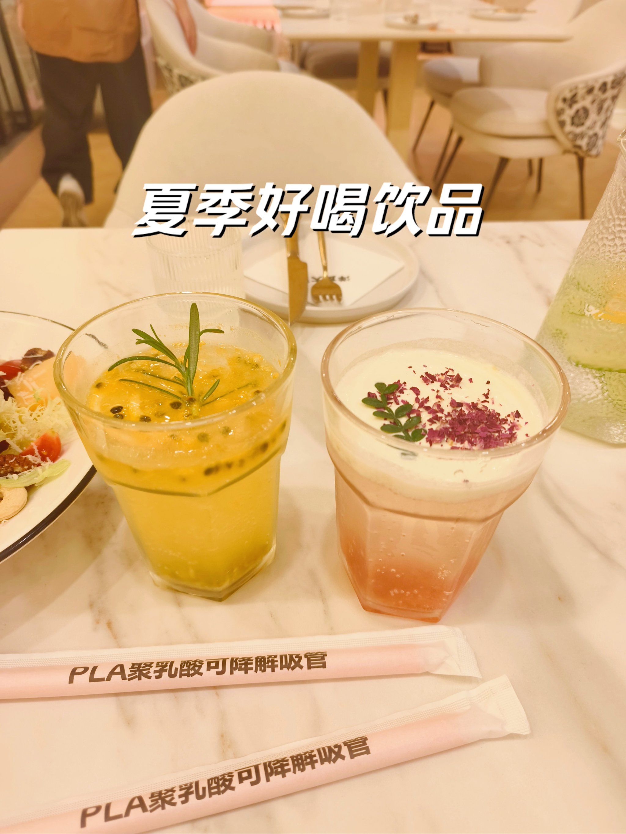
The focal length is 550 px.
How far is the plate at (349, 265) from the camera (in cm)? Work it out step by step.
Edges: (243, 257), (416, 280)
Physical size ≈ 16.1 cm
Size in the image = sqrt((416 - 243)^2 + (280 - 257)^2) = 175 px
Distance from the camera = focal length * physical size / size in the image = 550 * 16.1 / 175 = 50.6 cm
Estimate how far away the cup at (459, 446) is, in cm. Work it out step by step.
Edges: (437, 309), (437, 622)
Physical size ≈ 13.5 cm
Size in the image = 622 - 309 = 313 px
Distance from the camera = focal length * physical size / size in the image = 550 * 13.5 / 313 = 23.7 cm
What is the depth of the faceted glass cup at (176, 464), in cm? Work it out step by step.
Edges: (177, 292), (179, 591)
Physical size ≈ 13.3 cm
Size in the image = sqrt((179 - 177)^2 + (591 - 292)^2) = 299 px
Distance from the camera = focal length * physical size / size in the image = 550 * 13.3 / 299 = 24.5 cm
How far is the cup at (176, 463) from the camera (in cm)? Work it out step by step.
Edges: (181, 293), (183, 592)
Physical size ≈ 13.3 cm
Size in the image = sqrt((183 - 181)^2 + (592 - 293)^2) = 299 px
Distance from the camera = focal length * physical size / size in the image = 550 * 13.3 / 299 = 24.5 cm
